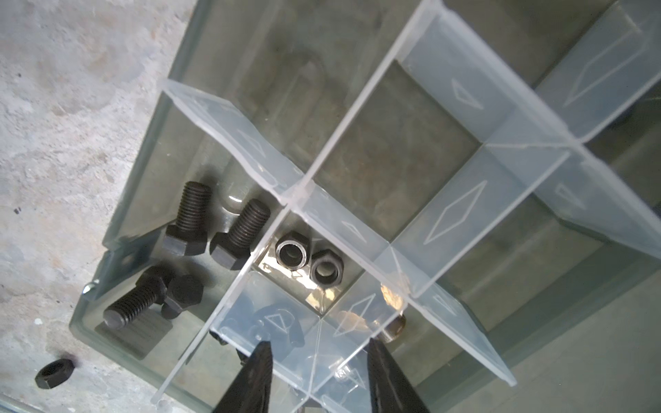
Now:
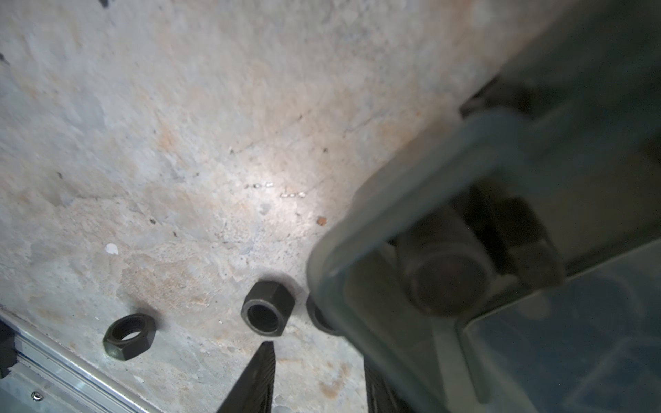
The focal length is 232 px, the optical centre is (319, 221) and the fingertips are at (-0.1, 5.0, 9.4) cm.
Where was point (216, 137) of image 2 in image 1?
[78, 258]
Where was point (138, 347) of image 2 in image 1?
[58, 378]
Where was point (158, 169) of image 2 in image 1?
[55, 275]
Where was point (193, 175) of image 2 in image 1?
[73, 275]
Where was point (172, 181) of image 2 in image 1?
[63, 280]
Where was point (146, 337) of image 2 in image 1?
[64, 371]
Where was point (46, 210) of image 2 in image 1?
out of view
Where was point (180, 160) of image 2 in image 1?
[65, 270]
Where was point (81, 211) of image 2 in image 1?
[17, 303]
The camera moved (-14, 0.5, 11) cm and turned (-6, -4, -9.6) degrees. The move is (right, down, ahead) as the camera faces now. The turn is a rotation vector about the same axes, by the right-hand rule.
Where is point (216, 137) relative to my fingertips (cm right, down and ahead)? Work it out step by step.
Match in image 1: (78, 258)
Lens distortion: small
Without the rotation = (78, 258) rotated by (6, 4, 9.6) degrees = (109, 195)
Disparity in x = 109 - 216 = -107 px
Pixels from centre = 109 - 319 = -210 px
Depth = (focal length * move right - pixels from centre * move ahead) / disparity = (232 * (-14) - (-210) * 11) / (-107) = (-3248 - (-2310)) / (-107) = -938 / (-107) = 8.8 cm
Right of the camera ~ -3.9 cm
Down from the camera ~ -3.0 cm
Offset = (right, down, depth) - fingertips = (-3.9, -3.0, 8.8) - (-0.1, 5.0, 9.4) = (-3.8, -8.0, -0.6) cm
Is that point where the fingertips would close? no
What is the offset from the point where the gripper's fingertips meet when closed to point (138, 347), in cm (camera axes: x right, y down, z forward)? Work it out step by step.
Match in image 1: (58, 378)
Lens distortion: small
Without the rotation = (58, 378) rotated by (6, 4, 9.6) degrees = (86, 298)
Disparity in x = 86 - 138 = -52 px
Pixels from centre = 86 - 319 = -233 px
Depth = (focal length * move right - pixels from centre * move ahead) / disparity = (232 * (-14) - (-233) * 11) / (-52) = (-3248 - (-2563)) / (-52) = -685 / (-52) = 13.2 cm
Right of the camera ~ -10.3 cm
Down from the camera ~ 6.6 cm
Offset = (right, down, depth) - fingertips = (-10.3, 6.6, 13.2) - (-0.1, 5.0, 9.4) = (-10.2, 1.6, 3.8) cm
Is that point where the fingertips would close? no
